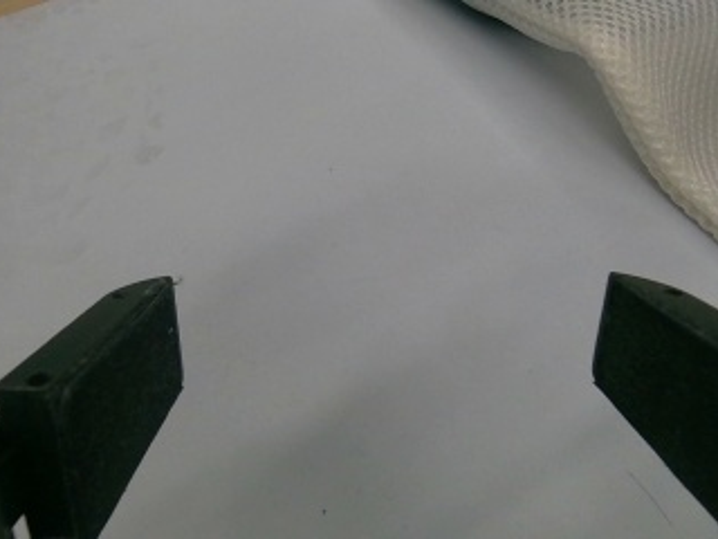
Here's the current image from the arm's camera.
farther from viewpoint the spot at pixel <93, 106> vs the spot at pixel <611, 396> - The spot at pixel <93, 106>.
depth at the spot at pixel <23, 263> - 18.3 cm.
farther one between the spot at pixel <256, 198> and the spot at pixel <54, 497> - The spot at pixel <256, 198>.
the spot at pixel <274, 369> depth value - 15.0 cm.
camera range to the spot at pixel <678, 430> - 7.9 cm.
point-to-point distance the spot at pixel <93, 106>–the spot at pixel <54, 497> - 22.9 cm.
